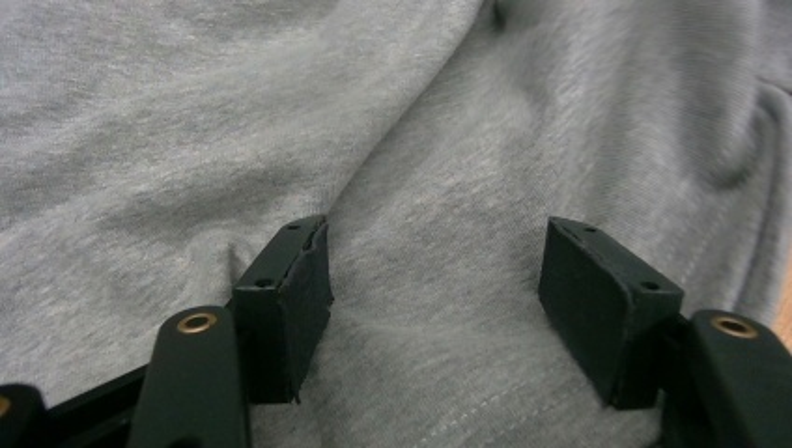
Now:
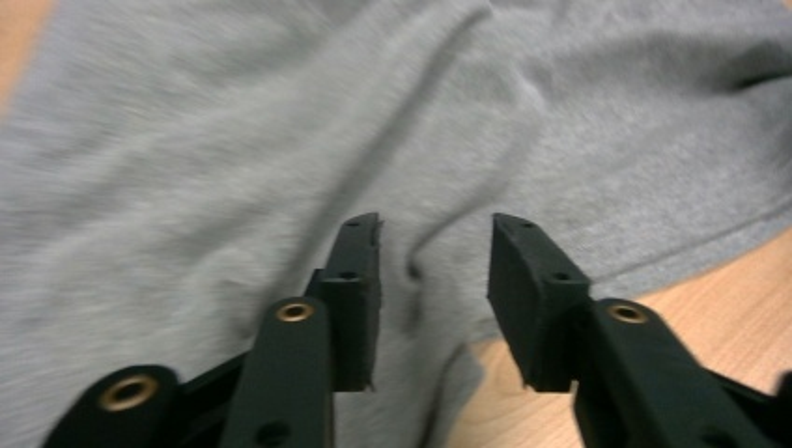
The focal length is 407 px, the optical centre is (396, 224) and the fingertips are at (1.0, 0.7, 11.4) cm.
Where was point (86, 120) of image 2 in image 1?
[54, 78]
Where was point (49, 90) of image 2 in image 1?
[8, 40]
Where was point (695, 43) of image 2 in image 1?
out of view
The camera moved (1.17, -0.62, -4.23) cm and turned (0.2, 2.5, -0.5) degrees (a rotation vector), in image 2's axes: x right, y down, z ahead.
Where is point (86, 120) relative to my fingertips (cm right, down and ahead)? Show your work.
Same point in image 1: (54, 78)
Lens distortion: small
Without the rotation = (54, 78) rotated by (-0.2, -2.5, 0.5) degrees = (24, 71)
Disparity in x = 24 - 86 = -62 px
Pixels from centre = 24 - 396 = -372 px
Depth = (focal length * move right - pixels from centre * move ahead) / disparity = (407 * 1.17 - (-372) * (-4.23)) / (-62) = (476.19 - 1573.56) / (-62) = -1097.37 / (-62) = 17.7 cm
Right of the camera = (x - centre x) * depth / focal length = (86 - 396) * 17.7 / 407 = -13.5 cm
Down from the camera = (y - centre y) * depth / focal length = (120 - 224) * 17.7 / 407 = -4.5 cm
From the fingertips = (right, down, depth) - fingertips = (-13.5, -4.5, 17.7) - (1.0, 0.7, 11.4) = (-14.5, -5.2, 6.3) cm
Between the fingers? no
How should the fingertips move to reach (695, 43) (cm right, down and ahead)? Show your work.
Same point in image 1: out of view, so can't triangulate
Depth ~ 23.0 cm
Right of the camera ~ 17.1 cm
Down from the camera ~ -10.3 cm
From the fingertips = (right, down, depth) - fingertips = (17.1, -10.3, 23.0) - (1.0, 0.7, 11.4) = (16.1, -11.0, 11.6) cm
Between the fingers? no
